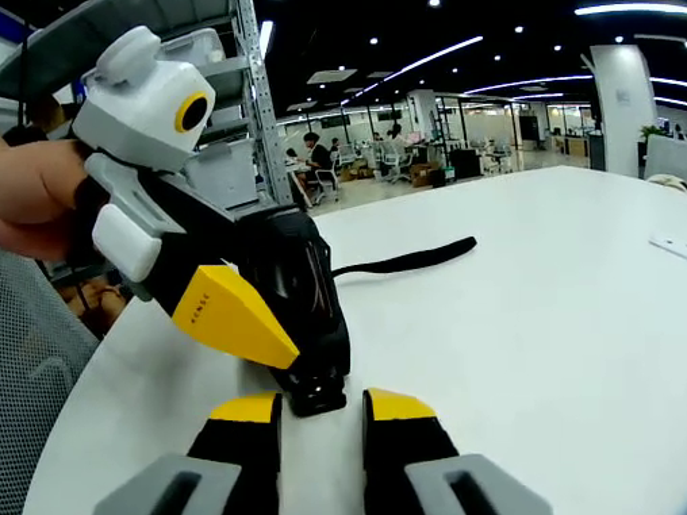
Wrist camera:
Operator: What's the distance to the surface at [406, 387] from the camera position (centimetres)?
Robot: About 12.8 cm
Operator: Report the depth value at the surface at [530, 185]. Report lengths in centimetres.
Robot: About 48.9 cm
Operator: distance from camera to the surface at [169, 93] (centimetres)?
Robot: About 10.9 cm
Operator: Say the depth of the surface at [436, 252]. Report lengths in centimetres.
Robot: About 24.4 cm
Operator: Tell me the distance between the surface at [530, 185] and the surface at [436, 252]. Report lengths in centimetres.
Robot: About 41.9 cm
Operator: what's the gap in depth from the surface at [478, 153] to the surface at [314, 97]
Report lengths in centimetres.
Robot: About 79.6 cm
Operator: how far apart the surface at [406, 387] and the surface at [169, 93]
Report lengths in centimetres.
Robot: About 19.1 cm
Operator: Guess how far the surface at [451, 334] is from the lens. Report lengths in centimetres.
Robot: About 15.8 cm
